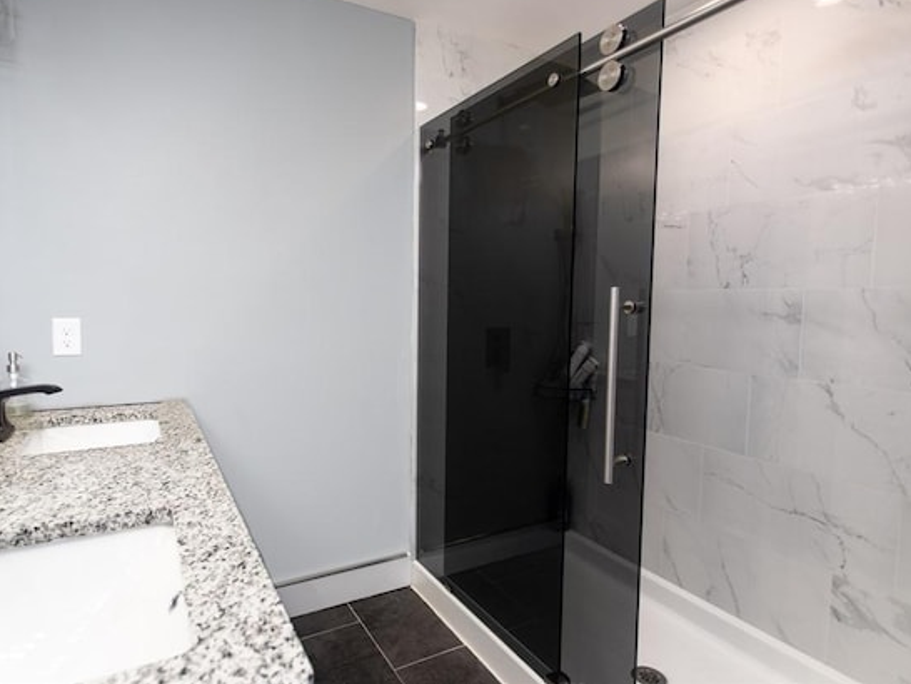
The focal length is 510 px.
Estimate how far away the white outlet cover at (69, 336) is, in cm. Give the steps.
Endpoints: (67, 317), (67, 356)
Actual span ~ 12.7 cm
Apparent span = 356 - 317 = 39 px
Distance from the camera = focal length * actual span / apparent span = 510 * 12.7 / 39 = 166.1 cm
